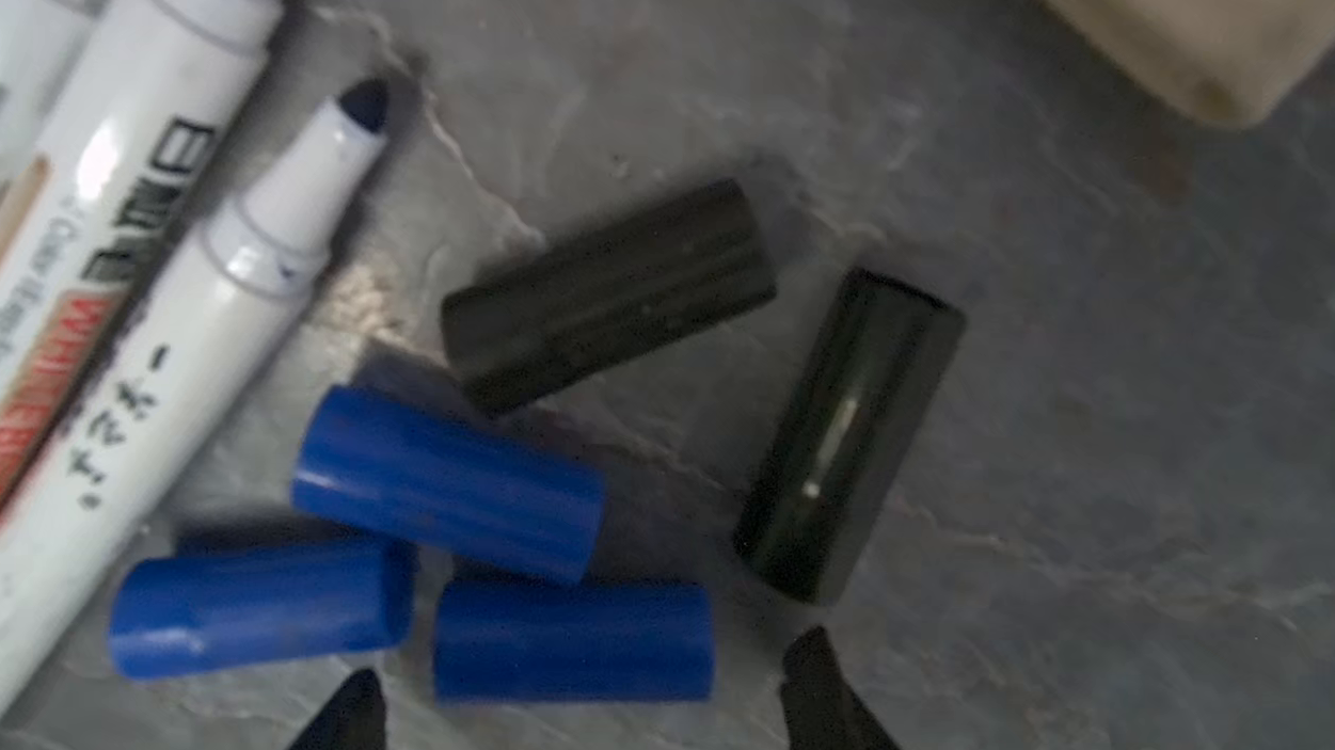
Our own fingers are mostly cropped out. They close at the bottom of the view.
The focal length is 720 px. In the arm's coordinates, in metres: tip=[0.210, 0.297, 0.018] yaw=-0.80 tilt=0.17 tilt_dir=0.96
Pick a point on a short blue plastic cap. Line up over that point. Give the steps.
Short blue plastic cap: pixel (572, 640)
Spot straight below the gripper: (585, 667)
Gap right in the image ≈ -0.001 m
Gap up in the image ≈ 0.013 m
Image right, in the arm's axes = (cos(yaw), sin(yaw)) = (cos(-0.80), sin(-0.80)) = (0.697, -0.717)
Image up, in the arm's axes = (-sin(yaw), cos(yaw)) = (0.717, 0.697)
Move = gap right * image right + gap up * image up = -0.001 * (0.697, -0.717) + 0.013 * (0.717, 0.697) = (0.009, 0.010) m
Goal = tip + move = (0.210, 0.297) + (0.009, 0.010) = (0.219, 0.307) m
Length of the move = sqrt(0.009^2 + 0.010^2) = 0.013 m
Already lined up (within 0.02 m)? 0.013 < 0.02, so yes
